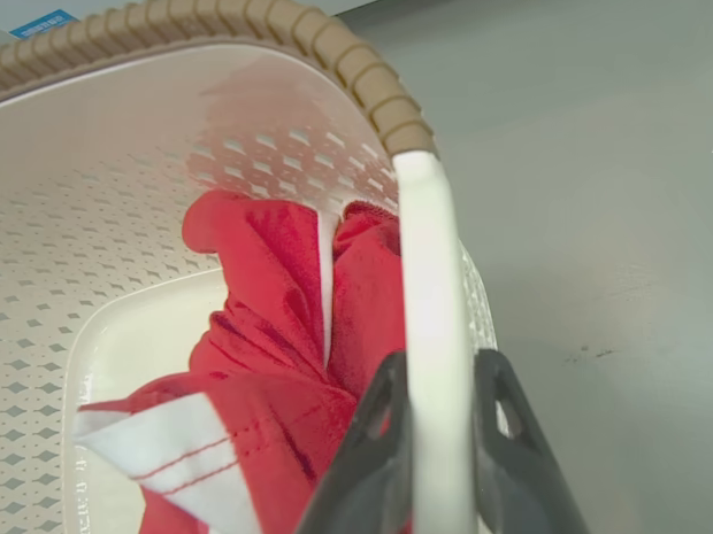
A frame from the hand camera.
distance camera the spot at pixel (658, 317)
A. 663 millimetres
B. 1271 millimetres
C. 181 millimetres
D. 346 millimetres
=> D.
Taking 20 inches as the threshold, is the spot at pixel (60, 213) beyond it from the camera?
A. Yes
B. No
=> B.
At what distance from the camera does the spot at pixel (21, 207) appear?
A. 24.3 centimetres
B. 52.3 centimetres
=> A.
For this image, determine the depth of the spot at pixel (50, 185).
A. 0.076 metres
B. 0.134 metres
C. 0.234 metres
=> C.
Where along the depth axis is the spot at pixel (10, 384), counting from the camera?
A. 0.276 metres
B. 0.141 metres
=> A.
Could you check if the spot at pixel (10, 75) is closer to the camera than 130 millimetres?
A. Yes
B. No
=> B.
